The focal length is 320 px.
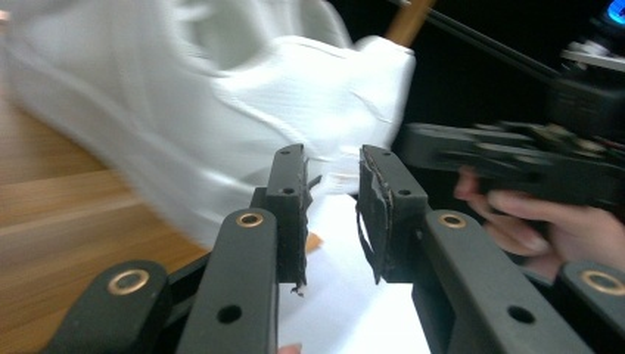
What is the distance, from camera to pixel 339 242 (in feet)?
1.649

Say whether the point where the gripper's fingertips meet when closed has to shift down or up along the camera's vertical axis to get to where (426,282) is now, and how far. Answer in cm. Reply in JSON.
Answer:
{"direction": "down", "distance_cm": 2.3}

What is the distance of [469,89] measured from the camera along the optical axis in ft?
3.567

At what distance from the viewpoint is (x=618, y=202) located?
0.193 m

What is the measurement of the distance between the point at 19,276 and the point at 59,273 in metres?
0.027

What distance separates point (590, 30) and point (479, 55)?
0.276m

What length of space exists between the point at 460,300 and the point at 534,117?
1.170m

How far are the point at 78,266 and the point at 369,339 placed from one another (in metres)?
0.322

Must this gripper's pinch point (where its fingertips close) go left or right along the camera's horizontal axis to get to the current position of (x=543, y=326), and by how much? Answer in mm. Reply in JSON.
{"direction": "right", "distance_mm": 24}

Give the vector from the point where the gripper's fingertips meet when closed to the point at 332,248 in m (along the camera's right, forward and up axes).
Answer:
(0.020, 0.373, -0.106)

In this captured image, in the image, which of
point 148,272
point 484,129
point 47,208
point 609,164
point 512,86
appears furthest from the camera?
point 512,86

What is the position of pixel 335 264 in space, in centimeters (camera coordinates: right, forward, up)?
(3.3, 46.0, -12.6)

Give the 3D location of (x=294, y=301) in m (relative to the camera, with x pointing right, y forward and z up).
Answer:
(-0.022, 0.381, -0.148)

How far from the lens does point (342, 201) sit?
60.4 centimetres

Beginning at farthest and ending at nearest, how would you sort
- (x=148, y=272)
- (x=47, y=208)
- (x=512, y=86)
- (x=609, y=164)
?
(x=512, y=86), (x=47, y=208), (x=609, y=164), (x=148, y=272)

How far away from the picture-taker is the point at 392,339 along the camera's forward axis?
39.6 cm

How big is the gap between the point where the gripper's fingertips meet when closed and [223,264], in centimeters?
5.9

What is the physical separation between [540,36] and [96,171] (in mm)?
1189

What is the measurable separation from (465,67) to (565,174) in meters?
1.040

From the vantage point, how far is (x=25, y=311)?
261 millimetres

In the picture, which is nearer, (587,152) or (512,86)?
(587,152)

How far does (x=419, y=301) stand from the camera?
0.081 m

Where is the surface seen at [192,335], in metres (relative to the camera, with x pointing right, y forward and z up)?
(-0.018, 0.047, -0.023)

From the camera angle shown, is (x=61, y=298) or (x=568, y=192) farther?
(x=61, y=298)

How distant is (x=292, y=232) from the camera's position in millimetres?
84

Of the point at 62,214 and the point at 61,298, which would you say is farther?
the point at 62,214

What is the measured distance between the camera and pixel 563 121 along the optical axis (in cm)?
22.7
